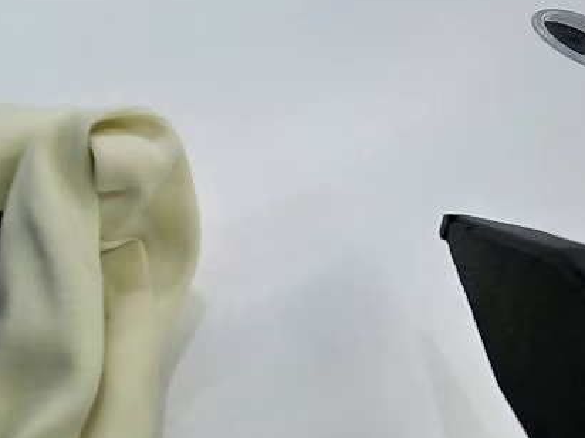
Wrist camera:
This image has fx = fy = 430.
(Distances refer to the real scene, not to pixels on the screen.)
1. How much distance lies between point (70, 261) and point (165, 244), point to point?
about 2.2 centimeters
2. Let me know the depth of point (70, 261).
about 7.5 centimeters
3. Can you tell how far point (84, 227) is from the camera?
about 8.0 centimeters
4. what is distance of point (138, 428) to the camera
about 7.9 centimeters
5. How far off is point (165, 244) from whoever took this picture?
about 9.3 centimeters
